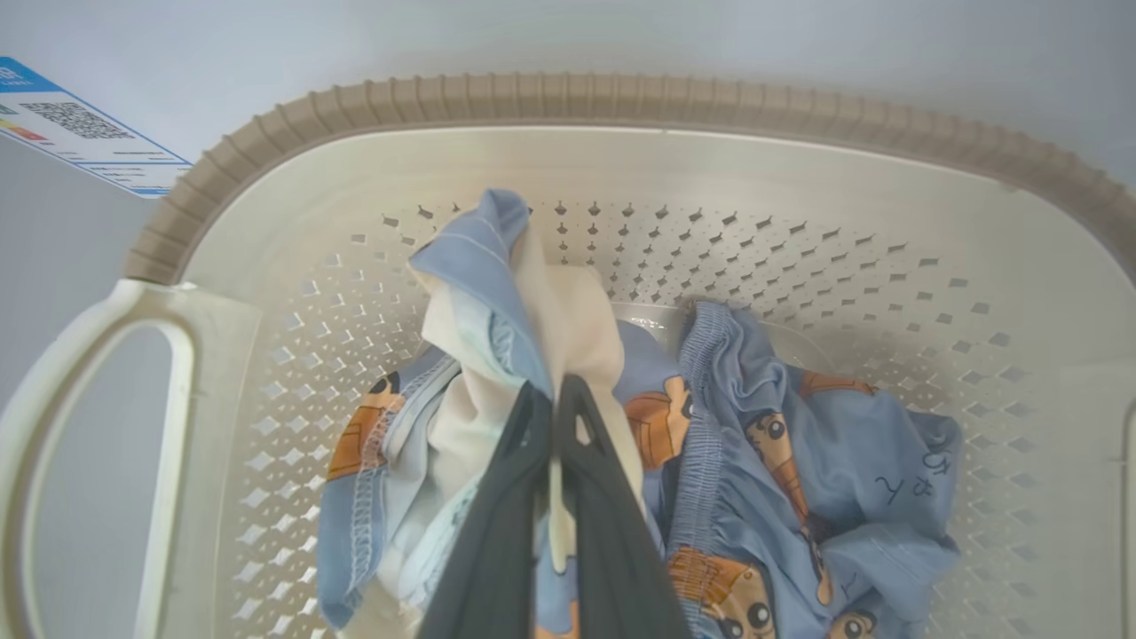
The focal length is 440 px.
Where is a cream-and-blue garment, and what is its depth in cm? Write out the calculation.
Location: (810, 547)
Edges: (681, 467), (954, 487)
Span in pixels = √((954 - 681)² + (487 - 467)²) = 274 px
Real span ≈ 9.6 cm
Depth = focal length · real span / span in pixels = 440 · 9.6 / 274 = 15.4 cm
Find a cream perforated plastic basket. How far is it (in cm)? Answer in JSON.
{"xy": [920, 238], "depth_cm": 13.9}
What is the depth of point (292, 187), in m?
0.131
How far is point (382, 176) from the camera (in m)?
0.143
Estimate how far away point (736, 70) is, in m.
0.131
